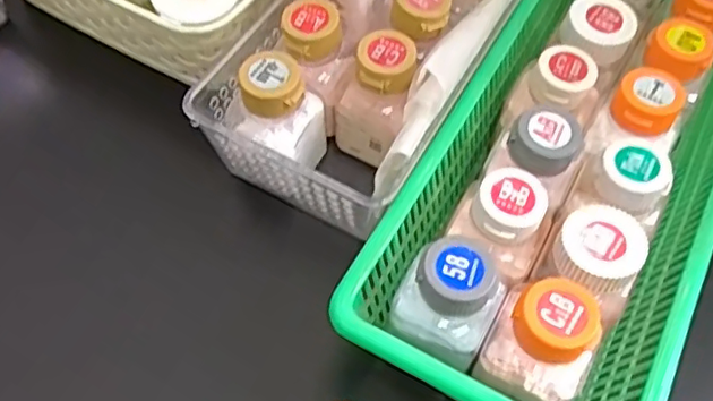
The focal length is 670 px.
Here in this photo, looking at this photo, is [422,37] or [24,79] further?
[24,79]

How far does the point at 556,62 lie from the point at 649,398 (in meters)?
0.157

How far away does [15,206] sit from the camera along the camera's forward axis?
1.537 feet

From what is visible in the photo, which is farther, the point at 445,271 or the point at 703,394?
the point at 703,394

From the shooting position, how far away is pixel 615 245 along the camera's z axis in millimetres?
272

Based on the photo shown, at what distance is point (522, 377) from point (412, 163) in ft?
0.338

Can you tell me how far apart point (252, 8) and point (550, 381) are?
0.243 m

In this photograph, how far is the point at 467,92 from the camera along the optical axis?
331 millimetres

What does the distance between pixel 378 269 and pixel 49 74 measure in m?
0.294

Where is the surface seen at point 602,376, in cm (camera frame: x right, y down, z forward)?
(11.4, 8.2, 31.2)

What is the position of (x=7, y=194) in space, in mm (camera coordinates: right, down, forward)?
(-239, -4, 460)

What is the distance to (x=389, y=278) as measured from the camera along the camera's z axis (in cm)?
30.3

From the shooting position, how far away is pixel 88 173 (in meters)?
0.486

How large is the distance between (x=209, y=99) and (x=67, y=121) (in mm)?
184

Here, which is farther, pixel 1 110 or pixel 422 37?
pixel 1 110

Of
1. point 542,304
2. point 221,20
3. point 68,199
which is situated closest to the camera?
point 542,304

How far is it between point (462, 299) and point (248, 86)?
138 mm

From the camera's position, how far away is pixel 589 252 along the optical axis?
27.1cm

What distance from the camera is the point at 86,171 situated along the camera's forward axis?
0.485 metres

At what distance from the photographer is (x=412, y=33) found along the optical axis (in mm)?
338

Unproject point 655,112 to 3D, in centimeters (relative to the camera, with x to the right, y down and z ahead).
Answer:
(13.7, -4.0, 30.7)

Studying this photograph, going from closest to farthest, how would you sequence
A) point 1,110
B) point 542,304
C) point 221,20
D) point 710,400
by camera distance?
point 542,304 < point 221,20 < point 1,110 < point 710,400

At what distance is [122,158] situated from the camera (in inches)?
19.47
